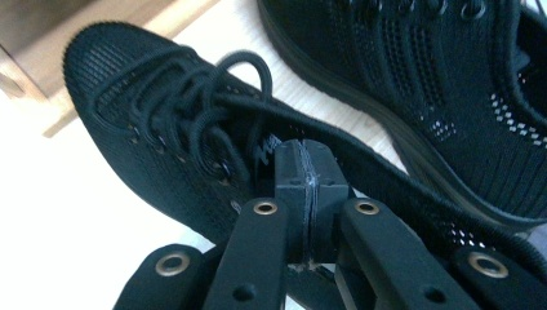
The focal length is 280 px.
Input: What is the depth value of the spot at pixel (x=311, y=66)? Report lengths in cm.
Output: 20.9
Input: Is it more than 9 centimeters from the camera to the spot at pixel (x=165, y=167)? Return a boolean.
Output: true
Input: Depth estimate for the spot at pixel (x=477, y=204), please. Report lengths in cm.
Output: 16.7
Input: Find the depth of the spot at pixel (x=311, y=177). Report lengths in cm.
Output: 8.7
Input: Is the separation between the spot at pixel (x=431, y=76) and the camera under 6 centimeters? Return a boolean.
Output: false
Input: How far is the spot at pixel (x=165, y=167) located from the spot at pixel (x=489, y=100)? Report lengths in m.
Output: 0.162
